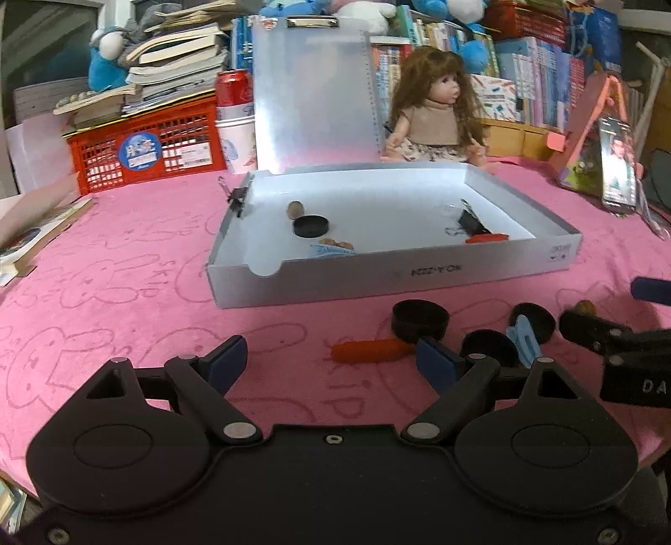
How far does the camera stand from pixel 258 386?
150mm

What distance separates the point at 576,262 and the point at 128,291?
0.416 meters

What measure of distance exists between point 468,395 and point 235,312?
162 millimetres

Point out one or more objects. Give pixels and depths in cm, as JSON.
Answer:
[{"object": "blue clip", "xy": [524, 342], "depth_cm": 15.1}]

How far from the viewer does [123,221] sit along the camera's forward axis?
0.359 metres

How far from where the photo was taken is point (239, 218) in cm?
30.0

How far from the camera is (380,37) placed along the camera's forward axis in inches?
19.59

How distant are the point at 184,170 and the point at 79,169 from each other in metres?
0.285

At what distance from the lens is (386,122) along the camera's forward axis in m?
0.547

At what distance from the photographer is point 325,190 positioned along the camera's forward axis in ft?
1.266

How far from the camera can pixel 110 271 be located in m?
0.247

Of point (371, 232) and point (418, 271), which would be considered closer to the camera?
point (418, 271)

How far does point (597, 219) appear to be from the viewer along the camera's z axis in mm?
340

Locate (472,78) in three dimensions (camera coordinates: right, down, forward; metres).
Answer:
(0.293, -0.391, 0.527)

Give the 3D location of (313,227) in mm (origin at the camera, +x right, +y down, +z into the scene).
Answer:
(-19, -34, 288)

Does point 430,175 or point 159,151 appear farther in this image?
point 159,151

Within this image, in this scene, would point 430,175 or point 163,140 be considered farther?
point 163,140

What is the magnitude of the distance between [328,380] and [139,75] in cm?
62.9
